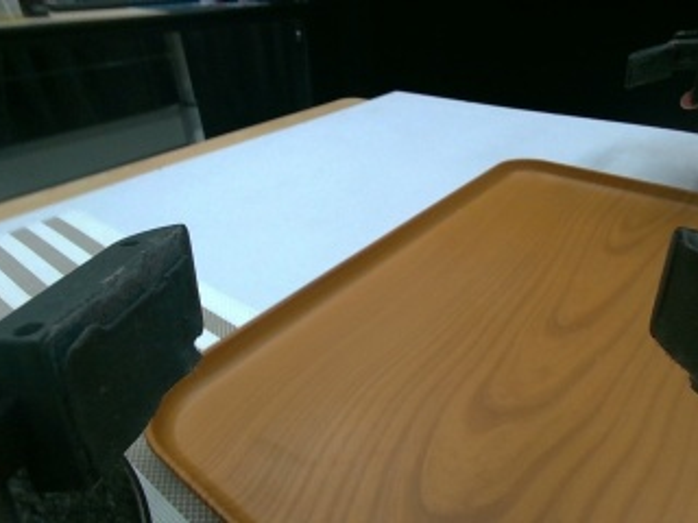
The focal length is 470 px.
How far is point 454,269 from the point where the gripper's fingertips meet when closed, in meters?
0.186

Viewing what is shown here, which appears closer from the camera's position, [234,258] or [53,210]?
[234,258]

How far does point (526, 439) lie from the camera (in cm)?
18.3

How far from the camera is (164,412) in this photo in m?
0.202

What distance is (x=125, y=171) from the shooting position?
497 millimetres

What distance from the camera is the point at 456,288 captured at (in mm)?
274

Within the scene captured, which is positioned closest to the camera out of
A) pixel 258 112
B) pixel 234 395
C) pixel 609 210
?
pixel 234 395

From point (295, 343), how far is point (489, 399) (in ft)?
0.324

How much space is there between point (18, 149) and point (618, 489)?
1601 mm

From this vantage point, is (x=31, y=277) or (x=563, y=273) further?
(x=31, y=277)

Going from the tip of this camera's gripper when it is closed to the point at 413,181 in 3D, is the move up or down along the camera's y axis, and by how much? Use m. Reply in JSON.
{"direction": "up", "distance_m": 0.079}

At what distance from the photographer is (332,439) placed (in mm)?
191

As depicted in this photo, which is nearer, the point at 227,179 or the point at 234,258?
the point at 234,258

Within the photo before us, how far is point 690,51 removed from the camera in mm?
332

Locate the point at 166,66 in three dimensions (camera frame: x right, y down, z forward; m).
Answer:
(-0.552, -0.598, 1.489)

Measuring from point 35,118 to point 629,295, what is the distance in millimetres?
1546

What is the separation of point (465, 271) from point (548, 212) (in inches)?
4.33

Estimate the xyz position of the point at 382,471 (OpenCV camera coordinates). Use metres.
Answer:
(0.013, 0.079, 0.176)

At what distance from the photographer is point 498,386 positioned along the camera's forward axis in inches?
8.14

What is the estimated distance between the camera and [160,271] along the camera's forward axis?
0.075 meters

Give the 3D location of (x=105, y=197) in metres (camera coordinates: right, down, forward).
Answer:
(-0.210, -0.056, 0.429)

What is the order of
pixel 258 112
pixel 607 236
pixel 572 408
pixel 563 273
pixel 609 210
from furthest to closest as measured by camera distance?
1. pixel 258 112
2. pixel 609 210
3. pixel 607 236
4. pixel 563 273
5. pixel 572 408

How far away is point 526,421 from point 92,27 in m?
1.161

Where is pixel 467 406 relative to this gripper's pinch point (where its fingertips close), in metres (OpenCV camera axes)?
(0.031, 0.056, 0.088)

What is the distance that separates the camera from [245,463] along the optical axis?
7.25 inches

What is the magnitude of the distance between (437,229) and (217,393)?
19.1cm

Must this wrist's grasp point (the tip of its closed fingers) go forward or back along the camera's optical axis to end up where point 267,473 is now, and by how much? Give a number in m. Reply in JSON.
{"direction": "forward", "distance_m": 0.069}
